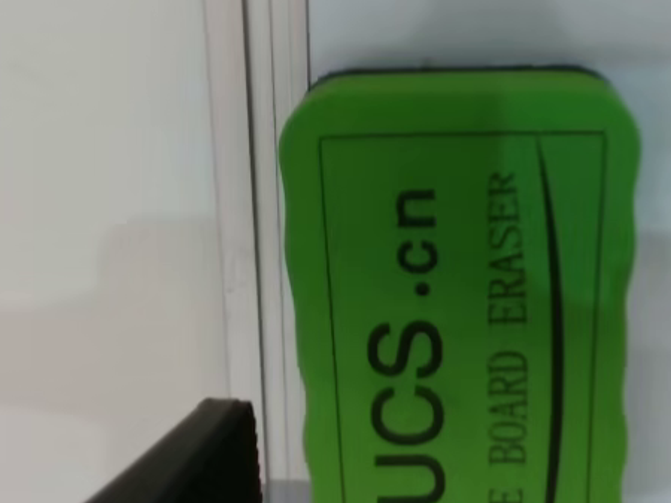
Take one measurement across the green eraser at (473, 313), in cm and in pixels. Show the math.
Actual size ≈ 5.6 cm
Edges: (297, 313), (624, 313)
Size in the image = 624 − 297 = 327 px
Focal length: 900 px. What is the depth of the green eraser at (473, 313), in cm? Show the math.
Distance from the camera = focal length × actual size ÷ size in the image = 900 × 5.6 ÷ 327 = 15.4 cm
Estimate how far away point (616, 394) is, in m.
0.16
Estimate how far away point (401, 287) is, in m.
0.15
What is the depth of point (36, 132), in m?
0.17
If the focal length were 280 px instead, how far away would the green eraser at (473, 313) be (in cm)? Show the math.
Distance from the camera = focal length × actual size ÷ size in the image = 280 × 5.6 ÷ 327 = 4.8 cm
